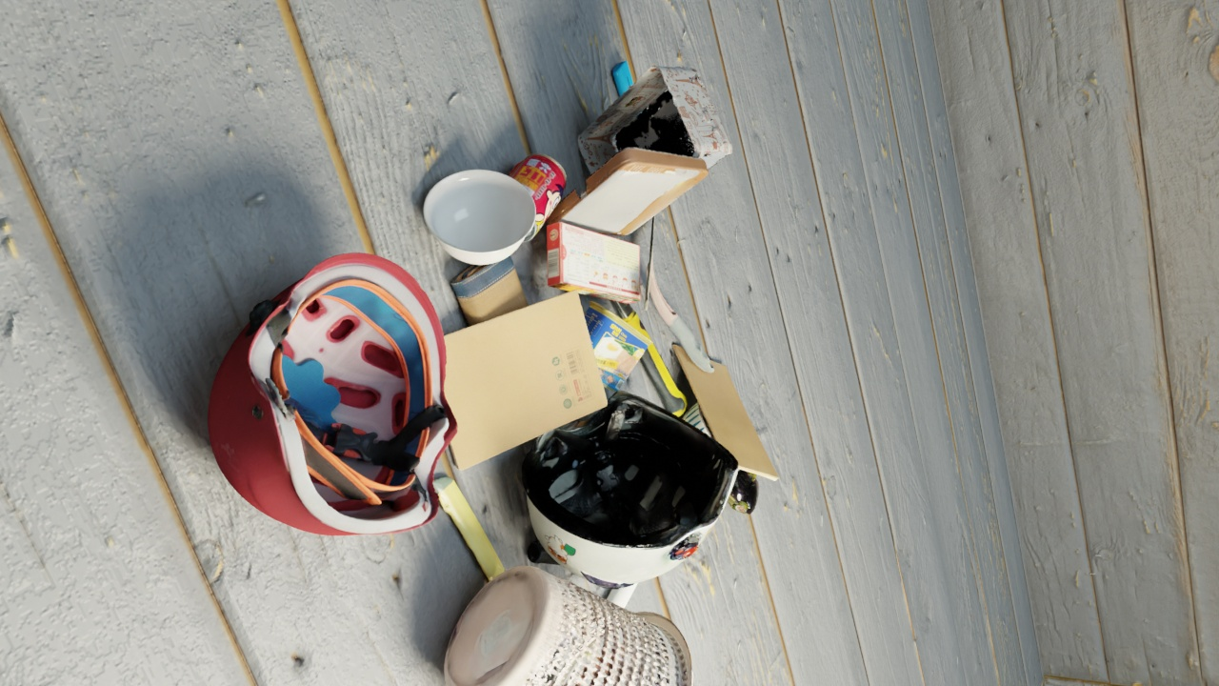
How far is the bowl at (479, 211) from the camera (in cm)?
95.2
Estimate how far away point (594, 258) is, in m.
1.089
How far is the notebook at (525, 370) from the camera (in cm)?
98.9
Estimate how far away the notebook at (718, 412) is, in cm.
131.4
